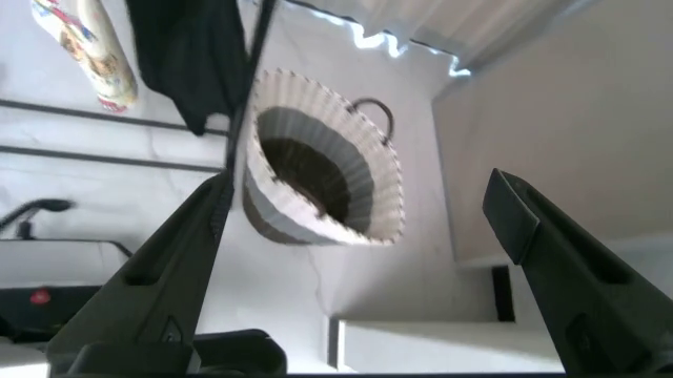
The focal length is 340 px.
70 centimetres — is the point at (375, 254) closer than that to the camera? no
50 centimetres — is the point at (312, 173) closer than that to the camera? no
70 centimetres — is the point at (538, 135) closer than that to the camera? no
70 centimetres — is the point at (19, 138) closer than that to the camera? no
40 centimetres — is the point at (313, 226) closer than that to the camera? no
79 centimetres — is the point at (612, 98) closer than that to the camera? no
